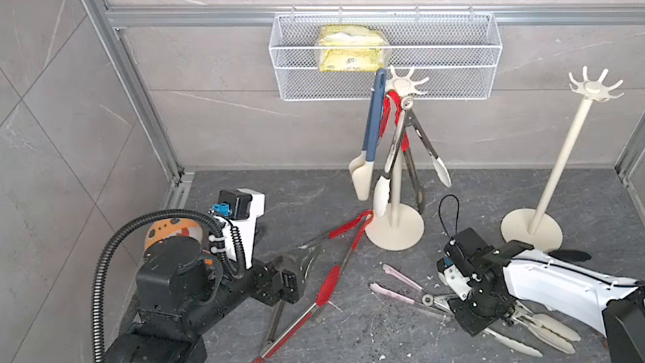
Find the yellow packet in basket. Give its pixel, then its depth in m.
(344, 48), 0.888 m
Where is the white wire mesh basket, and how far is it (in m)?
(339, 56), 0.875 m
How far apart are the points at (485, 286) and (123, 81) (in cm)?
87.7
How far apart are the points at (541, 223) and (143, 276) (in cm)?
85.9
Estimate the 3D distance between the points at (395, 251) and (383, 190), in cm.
23.1
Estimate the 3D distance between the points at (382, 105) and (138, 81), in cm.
59.4
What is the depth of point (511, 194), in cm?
118.3
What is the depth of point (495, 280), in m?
0.697
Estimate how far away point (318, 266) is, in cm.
104.8
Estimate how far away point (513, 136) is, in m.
1.200
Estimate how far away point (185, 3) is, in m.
0.942
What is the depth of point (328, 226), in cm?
112.3
